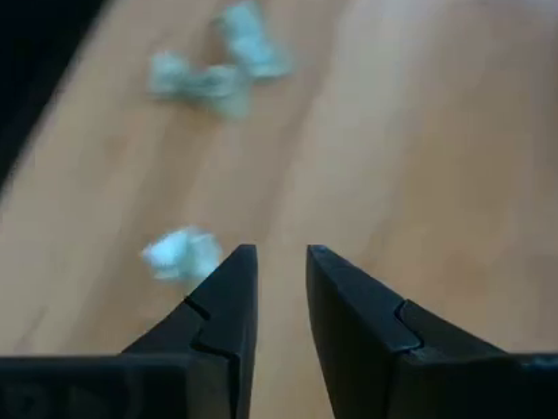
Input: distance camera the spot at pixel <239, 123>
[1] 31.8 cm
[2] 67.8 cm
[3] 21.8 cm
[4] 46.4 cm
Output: 3
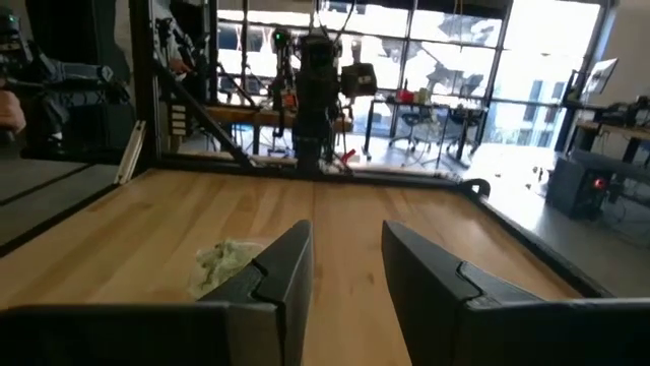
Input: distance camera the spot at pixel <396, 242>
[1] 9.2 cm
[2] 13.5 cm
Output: 1
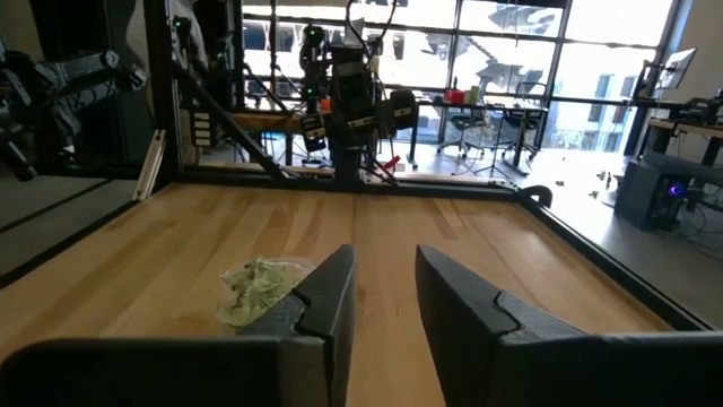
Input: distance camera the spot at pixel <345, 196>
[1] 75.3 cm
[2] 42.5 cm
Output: 1
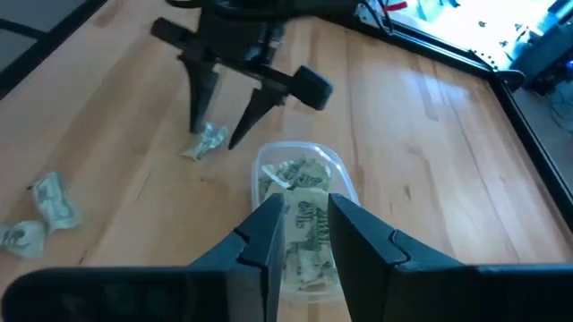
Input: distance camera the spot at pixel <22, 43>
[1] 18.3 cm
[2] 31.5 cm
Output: 2
